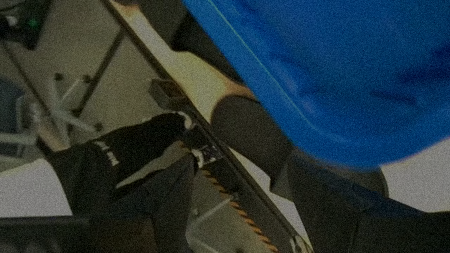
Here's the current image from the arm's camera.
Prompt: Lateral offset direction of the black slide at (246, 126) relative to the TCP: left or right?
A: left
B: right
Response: B

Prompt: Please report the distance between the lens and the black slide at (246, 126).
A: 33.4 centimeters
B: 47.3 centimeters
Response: A

